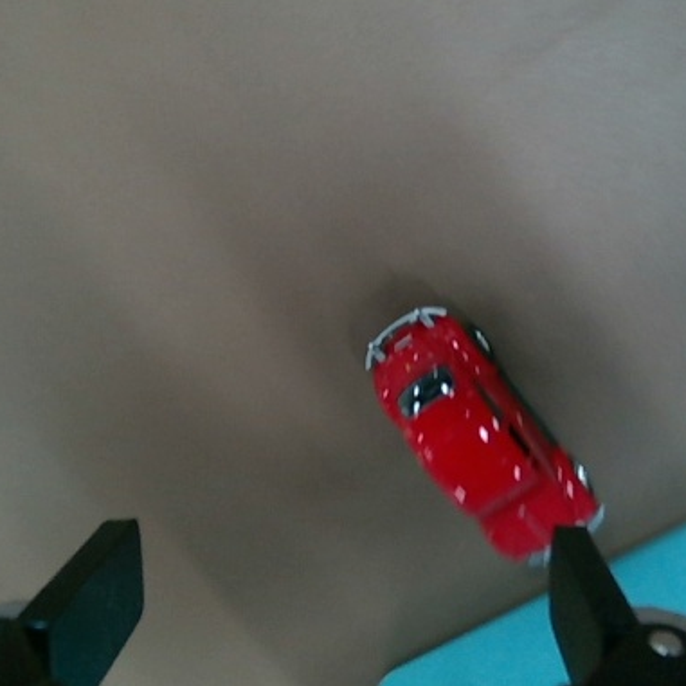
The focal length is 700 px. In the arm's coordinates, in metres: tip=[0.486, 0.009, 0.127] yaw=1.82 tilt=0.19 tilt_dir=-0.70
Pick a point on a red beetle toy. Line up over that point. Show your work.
Red beetle toy: at (452, 402)
Going straight down, the gripper lands at: (406, 392)
Offset right in the picture: about 0.017 m
Offset up in the picture: about -0.001 m
Picture right, in the arm's axes = (cos(yaw), sin(yaw)) = (cos(1.82), sin(1.82)) = (-0.247, 0.969)
Picture up, in the arm's axes = (-sin(yaw), cos(yaw)) = (-0.969, -0.247)
Move = offset right * picture right + offset up * picture up = 0.017 * (-0.247, 0.969) + (-0.001) * (-0.969, -0.247) = (-0.003, 0.017) m
Goal = tip + move = (0.486, 0.009) + (-0.003, 0.017) = (0.483, 0.026) m
Length of the move = sqrt((-0.003)^2 + 0.017^2) = 0.017 m
Lined up before the move (within 0.02 m)? 0.017 < 0.02, so yes
